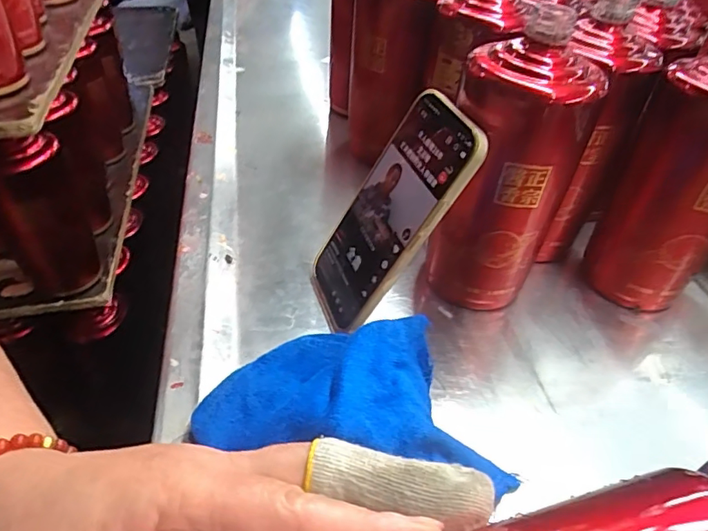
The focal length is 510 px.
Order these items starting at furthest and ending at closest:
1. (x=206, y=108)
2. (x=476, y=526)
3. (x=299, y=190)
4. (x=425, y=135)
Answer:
(x=206, y=108), (x=299, y=190), (x=425, y=135), (x=476, y=526)

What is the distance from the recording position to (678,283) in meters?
0.365

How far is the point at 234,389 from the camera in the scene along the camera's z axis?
280mm

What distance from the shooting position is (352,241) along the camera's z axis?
0.359 meters

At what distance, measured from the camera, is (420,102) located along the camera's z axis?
32.6 centimetres

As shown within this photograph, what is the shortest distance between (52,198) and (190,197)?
0.523 feet

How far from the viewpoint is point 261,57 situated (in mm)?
1607

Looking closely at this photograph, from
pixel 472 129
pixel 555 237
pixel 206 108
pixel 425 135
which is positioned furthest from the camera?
pixel 206 108

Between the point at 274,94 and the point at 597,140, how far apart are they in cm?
149.1

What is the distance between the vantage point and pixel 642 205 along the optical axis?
14.49 inches

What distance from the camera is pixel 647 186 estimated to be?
36.8cm

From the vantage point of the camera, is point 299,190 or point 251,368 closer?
point 251,368

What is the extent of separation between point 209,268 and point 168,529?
0.254 meters

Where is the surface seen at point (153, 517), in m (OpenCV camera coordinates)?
(-0.060, 0.075, 0.156)

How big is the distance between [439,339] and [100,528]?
0.242 m

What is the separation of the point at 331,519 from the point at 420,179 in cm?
20.5

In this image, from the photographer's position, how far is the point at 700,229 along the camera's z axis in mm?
327

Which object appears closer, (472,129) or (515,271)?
(472,129)

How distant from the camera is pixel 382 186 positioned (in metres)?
0.341

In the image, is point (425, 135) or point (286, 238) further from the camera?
point (286, 238)

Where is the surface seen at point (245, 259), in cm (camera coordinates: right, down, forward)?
(-8.5, -0.5, 40.8)

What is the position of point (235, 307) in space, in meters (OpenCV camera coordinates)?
(-0.084, 0.029, 0.366)

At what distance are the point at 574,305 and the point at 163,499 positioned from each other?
1.071ft
